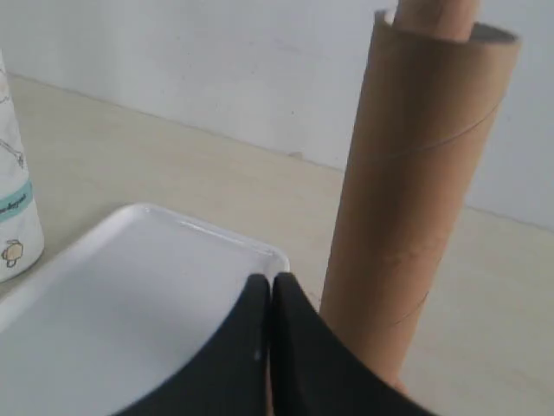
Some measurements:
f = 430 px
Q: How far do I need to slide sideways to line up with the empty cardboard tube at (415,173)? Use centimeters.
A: Should be 5.2 centimetres right.
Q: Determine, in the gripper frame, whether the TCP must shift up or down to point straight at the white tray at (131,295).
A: Move down.
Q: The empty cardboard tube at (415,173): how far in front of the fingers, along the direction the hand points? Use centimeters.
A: Still 4.5 centimetres.
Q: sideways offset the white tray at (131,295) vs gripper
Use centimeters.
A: 12.0 centimetres left, roughly.
